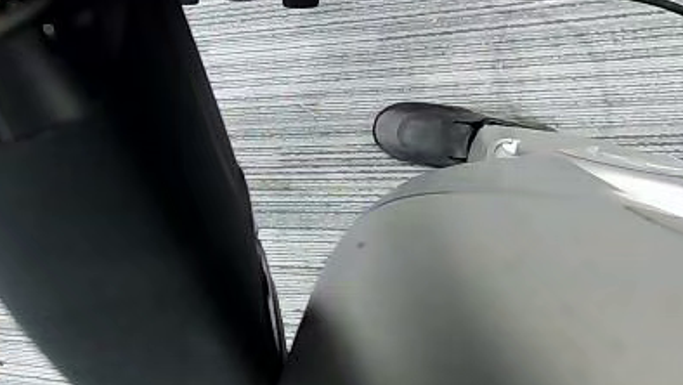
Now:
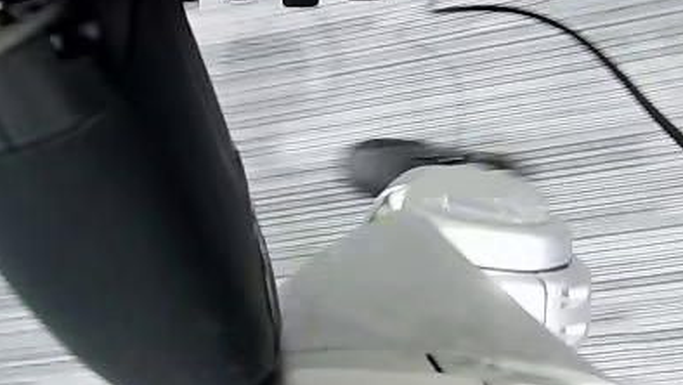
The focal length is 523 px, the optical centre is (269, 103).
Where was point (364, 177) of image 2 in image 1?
[403, 144]
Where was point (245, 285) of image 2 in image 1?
on the gripper
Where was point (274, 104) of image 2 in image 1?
[321, 60]
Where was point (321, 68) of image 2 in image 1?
[373, 28]
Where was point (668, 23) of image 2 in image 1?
out of view
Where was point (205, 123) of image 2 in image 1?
on the gripper
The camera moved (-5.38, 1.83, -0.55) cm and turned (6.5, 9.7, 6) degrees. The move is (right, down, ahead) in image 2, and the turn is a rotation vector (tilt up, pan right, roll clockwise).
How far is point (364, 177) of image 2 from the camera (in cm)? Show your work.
In image 1: (403, 144)
Lens distortion: small
With the camera's turn undone = (403, 144) rotated by (-6.5, -9.7, -6) degrees = (320, 193)
Parallax in x = 320 - 364 = -44 px
Pixels from centre = 320 - 269 = 51 px
Depth = (focal length · move right - pixels from centre · move ahead) / parallax = (523 · (-5.38) - 51 · (-0.55)) / (-44) = (-2813.74 - (-28.05)) / (-44) = -2785.69 / (-44) = 63.3 cm
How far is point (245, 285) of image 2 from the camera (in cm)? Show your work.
In image 1: it moves with the camera, so can't triangulate
Estimated depth ≈ 8.4 cm
